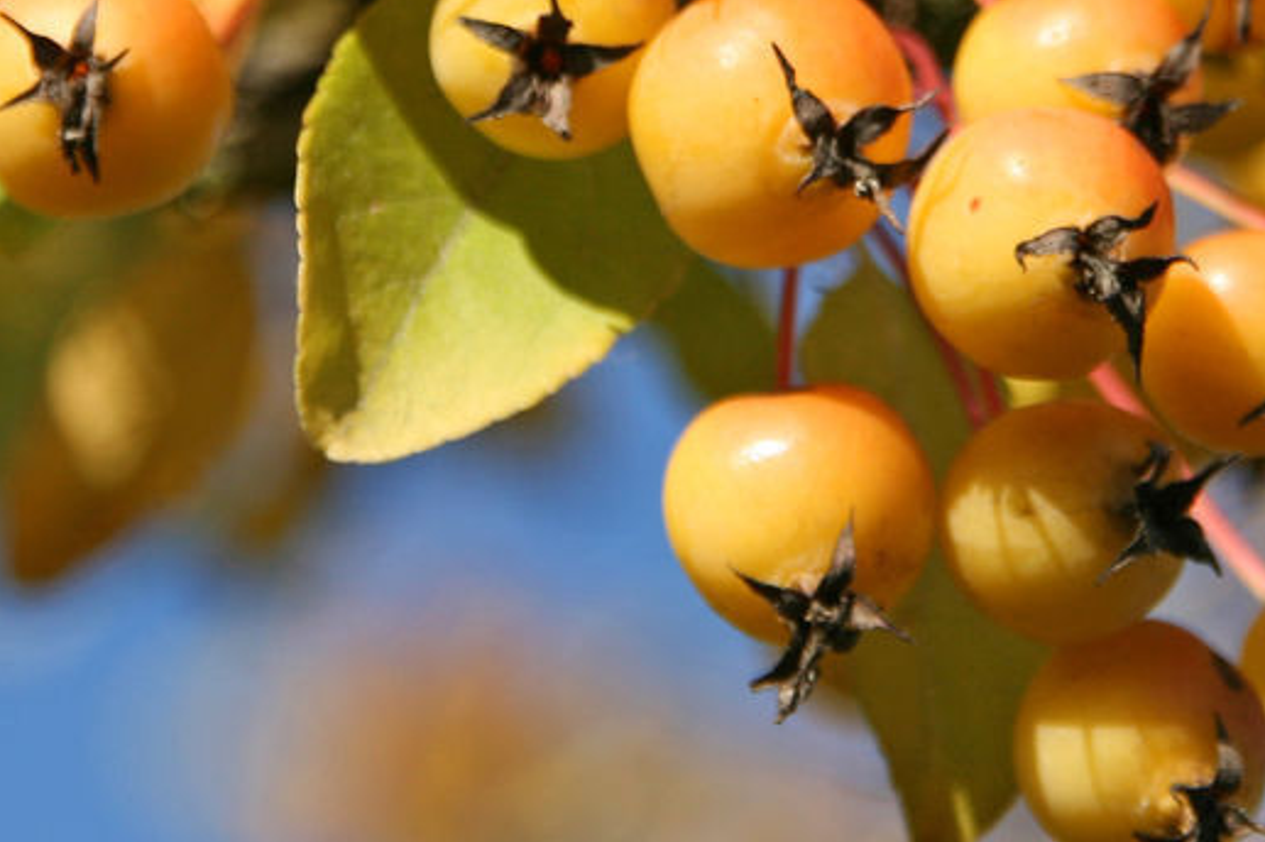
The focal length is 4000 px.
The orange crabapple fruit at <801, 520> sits one hundred sixty-nine millimetres from the camera.
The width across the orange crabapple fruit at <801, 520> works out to eleven millimetres.
